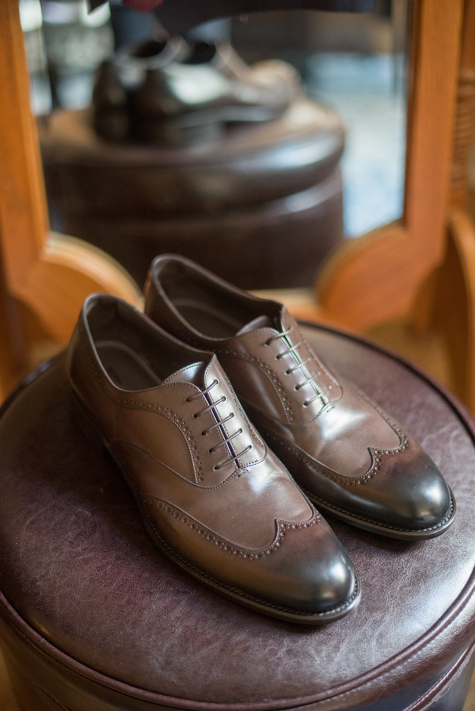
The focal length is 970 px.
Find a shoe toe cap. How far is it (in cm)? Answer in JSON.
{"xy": [315, 573], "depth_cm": 59.7}
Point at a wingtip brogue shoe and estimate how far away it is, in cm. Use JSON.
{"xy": [202, 468], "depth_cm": 64.9}
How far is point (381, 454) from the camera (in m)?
0.67
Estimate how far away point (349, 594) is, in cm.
60.1
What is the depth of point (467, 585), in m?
0.63
